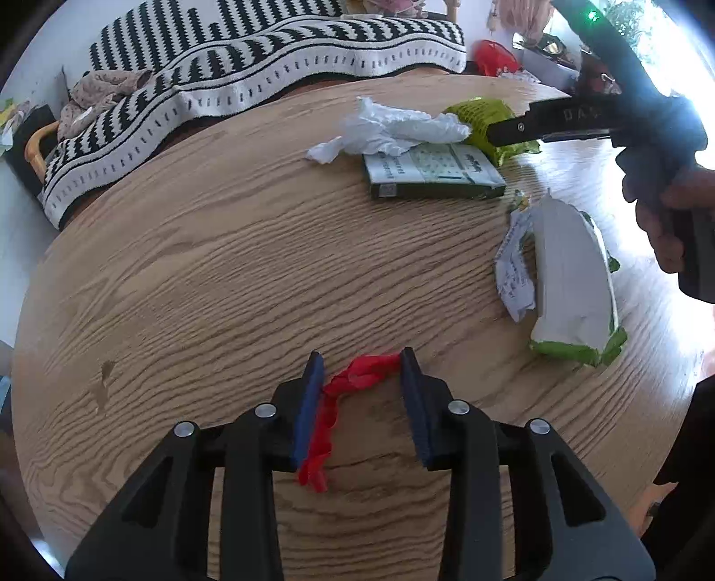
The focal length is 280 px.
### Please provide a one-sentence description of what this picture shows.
A dark gripper is positioned around a twisted red scrap on a wood-grained table, with various wrappers and papers lying farther back and a second dark device held by a hand at the right.

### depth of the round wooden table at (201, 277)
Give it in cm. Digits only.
15.9

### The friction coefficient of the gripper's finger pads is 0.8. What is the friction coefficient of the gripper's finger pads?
The friction coefficient of the gripper's finger pads is 0.8.

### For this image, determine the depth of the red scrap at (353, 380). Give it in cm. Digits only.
11.3

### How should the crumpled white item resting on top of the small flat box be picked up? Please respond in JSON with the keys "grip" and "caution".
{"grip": "Pinch a raised fold gently from above", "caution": "Lift slowly to avoid tearing it or dragging the box beneath"}

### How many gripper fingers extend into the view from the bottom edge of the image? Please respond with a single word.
Two

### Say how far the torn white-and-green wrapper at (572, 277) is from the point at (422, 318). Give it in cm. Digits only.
8.8

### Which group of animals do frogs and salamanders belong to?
The amphibians

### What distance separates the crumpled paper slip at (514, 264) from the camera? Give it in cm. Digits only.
13.3

